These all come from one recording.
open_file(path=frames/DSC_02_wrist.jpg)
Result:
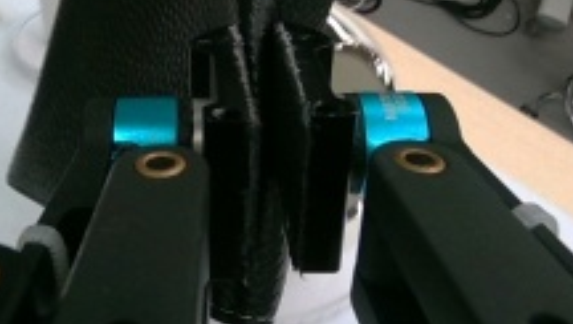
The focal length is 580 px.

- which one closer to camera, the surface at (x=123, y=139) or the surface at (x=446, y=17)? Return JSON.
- {"answer": "surface at (x=123, y=139)"}
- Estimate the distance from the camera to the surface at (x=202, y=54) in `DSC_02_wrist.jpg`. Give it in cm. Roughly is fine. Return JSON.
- {"answer_cm": 11}
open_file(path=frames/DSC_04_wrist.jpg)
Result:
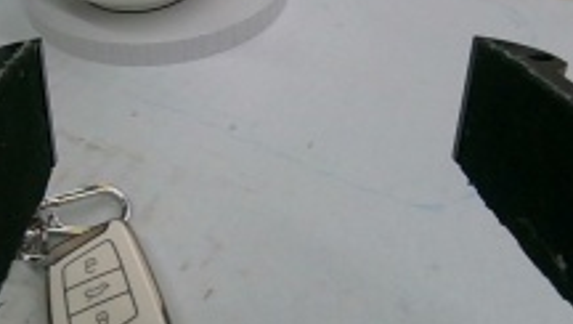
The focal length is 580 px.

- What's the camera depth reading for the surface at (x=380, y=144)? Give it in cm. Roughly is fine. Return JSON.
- {"answer_cm": 27}
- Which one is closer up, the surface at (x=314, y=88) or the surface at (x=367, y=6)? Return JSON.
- {"answer": "surface at (x=314, y=88)"}
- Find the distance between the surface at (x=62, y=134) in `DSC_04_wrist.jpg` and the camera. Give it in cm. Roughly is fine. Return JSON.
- {"answer_cm": 26}
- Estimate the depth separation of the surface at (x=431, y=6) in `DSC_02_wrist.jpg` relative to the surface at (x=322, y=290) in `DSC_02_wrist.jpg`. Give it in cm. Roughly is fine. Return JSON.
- {"answer_cm": 119}
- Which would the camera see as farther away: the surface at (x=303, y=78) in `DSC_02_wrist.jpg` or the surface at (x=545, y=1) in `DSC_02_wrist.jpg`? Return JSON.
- {"answer": "surface at (x=545, y=1) in `DSC_02_wrist.jpg`"}
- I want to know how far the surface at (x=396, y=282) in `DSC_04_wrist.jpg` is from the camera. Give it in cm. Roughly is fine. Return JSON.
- {"answer_cm": 22}
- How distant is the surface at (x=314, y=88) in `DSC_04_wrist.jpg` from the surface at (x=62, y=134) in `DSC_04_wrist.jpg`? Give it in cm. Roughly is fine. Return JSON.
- {"answer_cm": 13}
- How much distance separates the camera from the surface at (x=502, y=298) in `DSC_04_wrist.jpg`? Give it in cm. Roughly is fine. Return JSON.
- {"answer_cm": 22}
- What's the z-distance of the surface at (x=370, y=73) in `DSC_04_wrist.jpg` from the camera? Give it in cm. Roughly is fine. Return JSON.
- {"answer_cm": 31}
